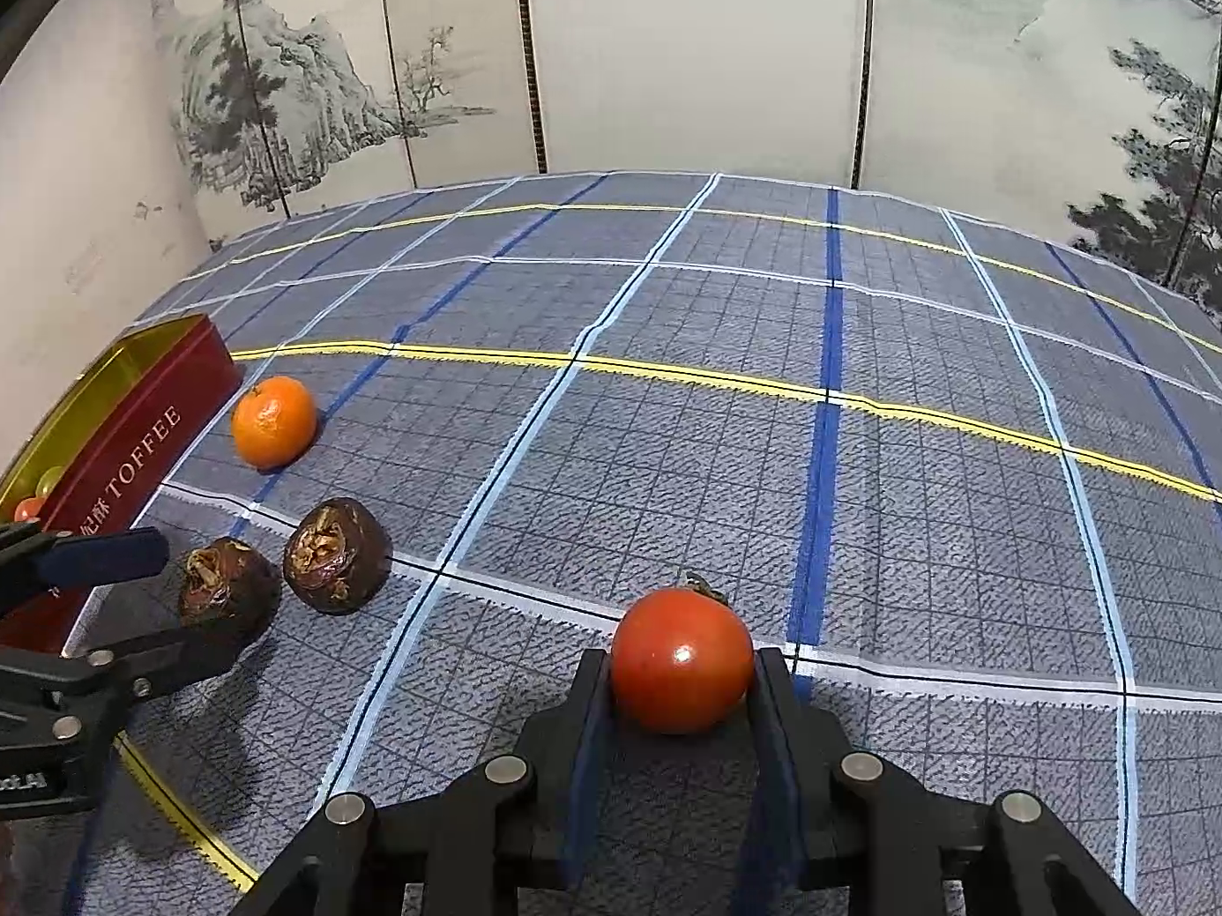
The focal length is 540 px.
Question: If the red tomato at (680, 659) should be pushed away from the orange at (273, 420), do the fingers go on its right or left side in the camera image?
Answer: left

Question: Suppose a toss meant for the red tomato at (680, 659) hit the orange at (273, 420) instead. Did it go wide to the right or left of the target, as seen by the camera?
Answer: left

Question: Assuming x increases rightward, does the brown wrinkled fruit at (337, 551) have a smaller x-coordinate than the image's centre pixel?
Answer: yes

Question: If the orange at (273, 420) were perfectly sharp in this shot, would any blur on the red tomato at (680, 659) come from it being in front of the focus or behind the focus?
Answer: in front of the focus

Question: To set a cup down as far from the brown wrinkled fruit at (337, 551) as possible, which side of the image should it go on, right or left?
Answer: right

